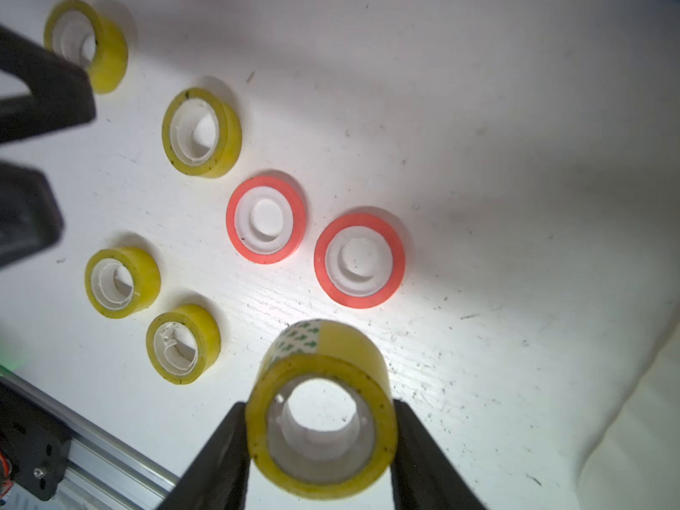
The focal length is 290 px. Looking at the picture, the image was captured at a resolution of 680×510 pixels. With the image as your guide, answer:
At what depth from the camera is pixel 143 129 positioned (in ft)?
0.610

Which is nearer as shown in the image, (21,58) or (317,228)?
(21,58)

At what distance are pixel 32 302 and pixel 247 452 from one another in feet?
0.881

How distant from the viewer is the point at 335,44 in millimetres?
163

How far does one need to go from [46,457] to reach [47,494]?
3.3 cm

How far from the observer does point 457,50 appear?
0.513 feet

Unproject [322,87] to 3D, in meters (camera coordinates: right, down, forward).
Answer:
(-0.011, -0.092, 0.167)

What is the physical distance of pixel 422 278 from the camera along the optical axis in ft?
0.571

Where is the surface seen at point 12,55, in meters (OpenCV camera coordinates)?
(-0.080, -0.046, 0.063)

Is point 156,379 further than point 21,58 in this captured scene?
Yes

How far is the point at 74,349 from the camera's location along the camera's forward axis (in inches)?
8.64

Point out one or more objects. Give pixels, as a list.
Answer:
- yellowish transparent tape (350, 353)

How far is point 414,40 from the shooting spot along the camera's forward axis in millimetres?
158

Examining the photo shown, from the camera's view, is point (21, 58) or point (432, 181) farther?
point (432, 181)

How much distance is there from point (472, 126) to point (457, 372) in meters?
0.132

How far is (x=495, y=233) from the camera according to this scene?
0.166 metres

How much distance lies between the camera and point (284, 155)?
17.5 cm

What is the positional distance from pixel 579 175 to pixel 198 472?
19.9 centimetres
